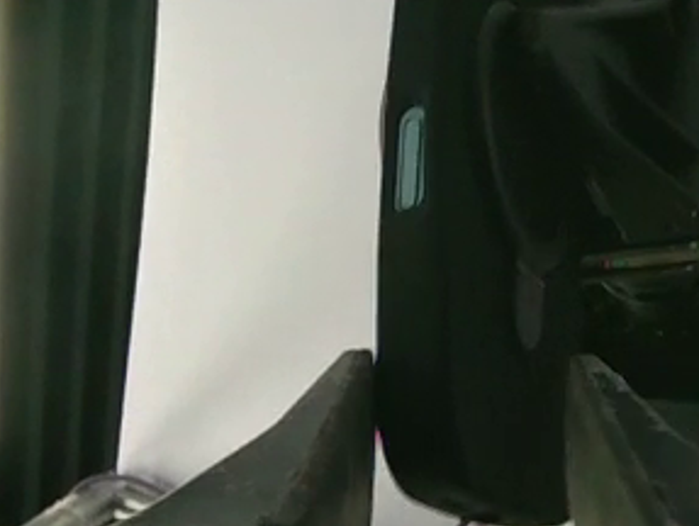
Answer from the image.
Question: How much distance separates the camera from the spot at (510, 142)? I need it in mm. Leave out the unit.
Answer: 182

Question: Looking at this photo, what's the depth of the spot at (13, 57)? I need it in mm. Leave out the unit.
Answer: 2468

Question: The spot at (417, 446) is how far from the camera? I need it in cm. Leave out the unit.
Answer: 15.3

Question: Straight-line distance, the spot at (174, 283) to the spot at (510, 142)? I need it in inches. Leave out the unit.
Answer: 33.5

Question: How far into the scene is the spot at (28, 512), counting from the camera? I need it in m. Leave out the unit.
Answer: 2.940

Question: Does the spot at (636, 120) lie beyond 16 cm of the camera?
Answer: Yes

